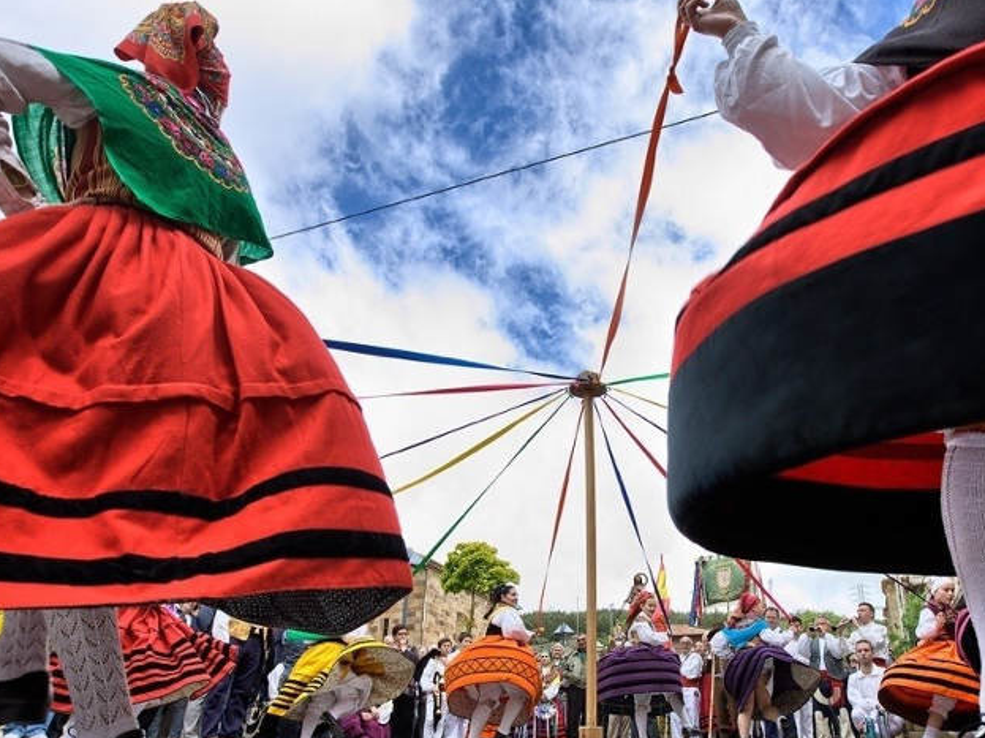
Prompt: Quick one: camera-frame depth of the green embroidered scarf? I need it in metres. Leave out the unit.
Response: 2.19

